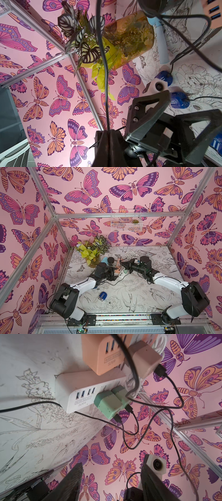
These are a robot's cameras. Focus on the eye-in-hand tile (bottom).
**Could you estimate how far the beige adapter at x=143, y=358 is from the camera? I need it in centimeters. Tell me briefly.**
About 13.8 centimeters.

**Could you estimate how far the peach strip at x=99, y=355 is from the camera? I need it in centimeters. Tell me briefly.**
About 11.1 centimeters.

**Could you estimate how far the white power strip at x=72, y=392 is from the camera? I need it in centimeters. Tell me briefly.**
About 12.3 centimeters.

